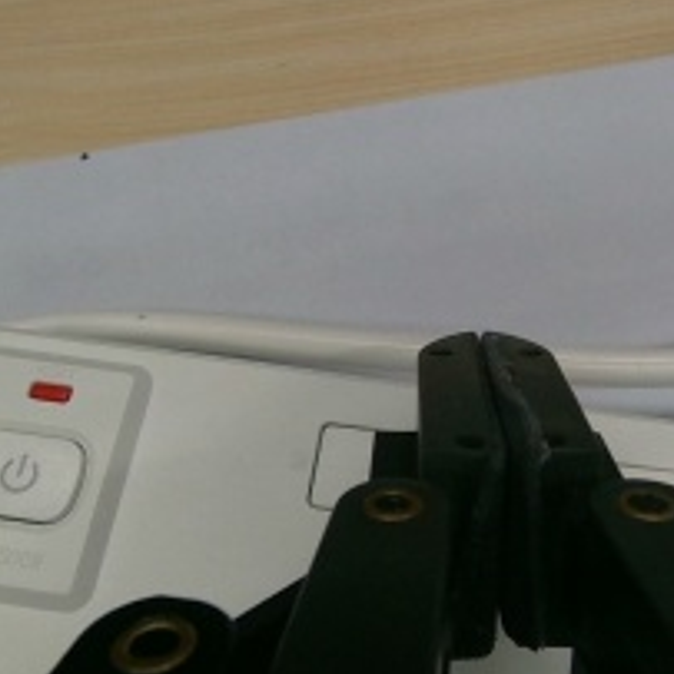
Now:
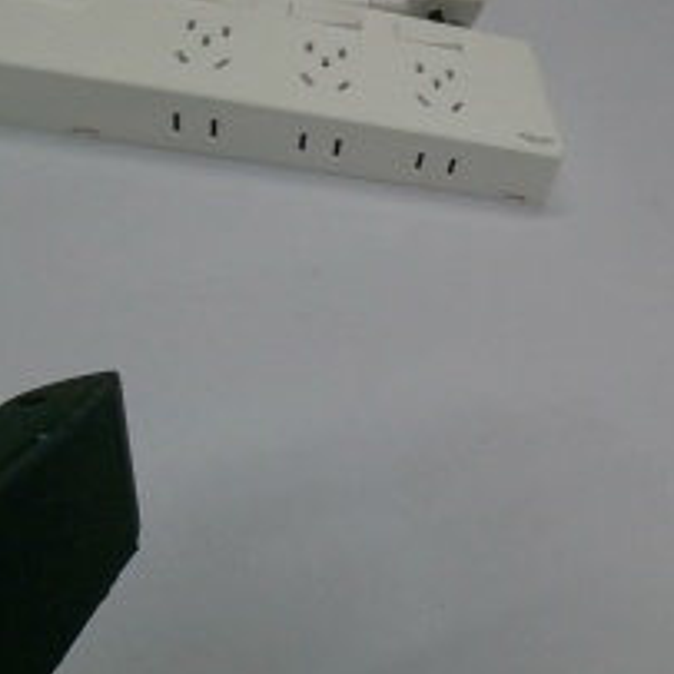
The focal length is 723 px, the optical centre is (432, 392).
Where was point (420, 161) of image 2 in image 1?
out of view
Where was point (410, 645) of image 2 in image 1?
out of view
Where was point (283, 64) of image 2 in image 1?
out of view
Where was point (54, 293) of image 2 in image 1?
out of view
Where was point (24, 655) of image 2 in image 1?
on the gripper
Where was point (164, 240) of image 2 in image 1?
out of view
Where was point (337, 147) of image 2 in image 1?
out of view
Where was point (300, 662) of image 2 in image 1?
out of view
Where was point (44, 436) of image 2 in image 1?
on the gripper
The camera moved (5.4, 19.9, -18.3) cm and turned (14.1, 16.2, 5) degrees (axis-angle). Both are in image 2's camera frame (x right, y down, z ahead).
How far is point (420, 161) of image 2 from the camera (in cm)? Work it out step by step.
Same point in image 1: out of view, so can't triangulate
Estimated depth ≈ 27.3 cm
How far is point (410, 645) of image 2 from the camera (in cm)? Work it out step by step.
Same point in image 1: out of view, so can't triangulate
Estimated depth ≈ 17.3 cm
